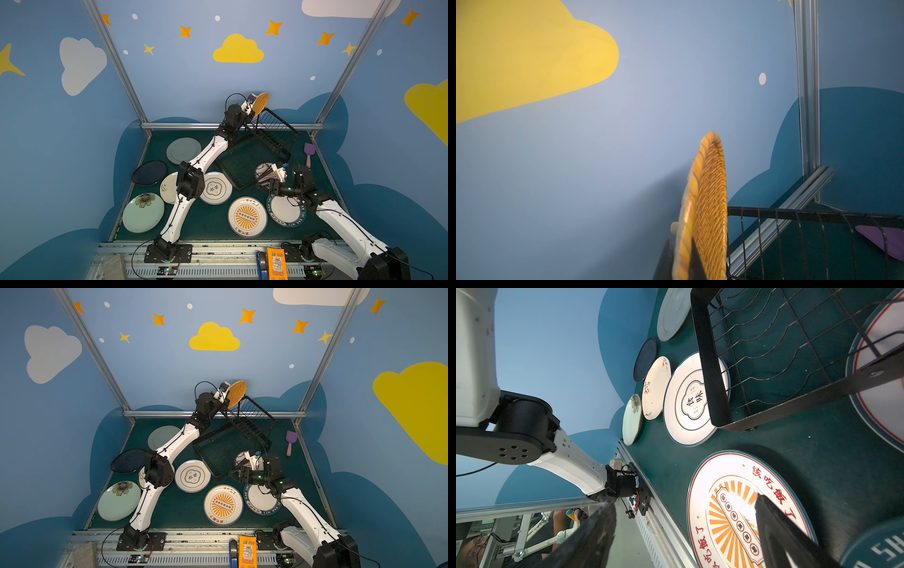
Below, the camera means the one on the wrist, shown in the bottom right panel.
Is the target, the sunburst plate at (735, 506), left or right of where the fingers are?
Right
